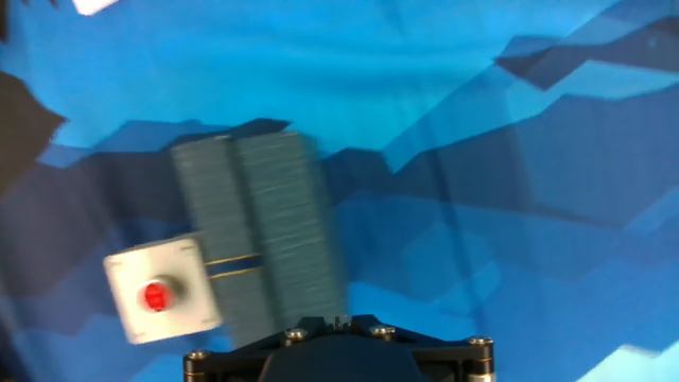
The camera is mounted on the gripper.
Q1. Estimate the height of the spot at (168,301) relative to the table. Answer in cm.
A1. 8

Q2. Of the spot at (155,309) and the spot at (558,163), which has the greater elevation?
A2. spot at (155,309)

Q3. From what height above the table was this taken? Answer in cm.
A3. 42

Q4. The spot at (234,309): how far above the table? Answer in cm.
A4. 15

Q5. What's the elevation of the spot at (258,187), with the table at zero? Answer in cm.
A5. 14

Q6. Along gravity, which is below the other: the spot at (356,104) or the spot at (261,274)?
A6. spot at (356,104)

